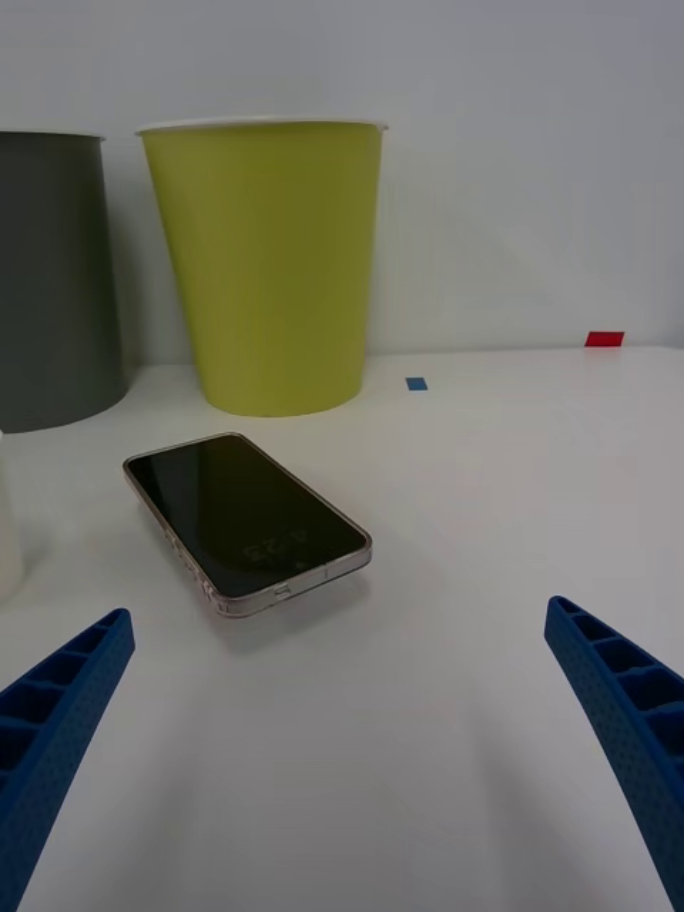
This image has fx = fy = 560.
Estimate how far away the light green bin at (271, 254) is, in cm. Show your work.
Actual span ≈ 22.9 cm
Edge pixels: (261, 118), (261, 415)
Span in pixels = 415 - 118 = 297 px
Depth = focal length * actual span / span in pixels = 560 * 22.9 / 297 = 43.2 cm
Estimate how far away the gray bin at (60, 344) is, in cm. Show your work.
Actual span ≈ 23.0 cm
Edge pixels: (62, 134), (62, 423)
Span in pixels = 423 - 134 = 289 px
Depth = focal length * actual span / span in pixels = 560 * 23.0 / 289 = 44.6 cm
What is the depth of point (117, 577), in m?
0.305
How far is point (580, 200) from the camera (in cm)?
58.9
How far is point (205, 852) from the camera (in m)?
0.179
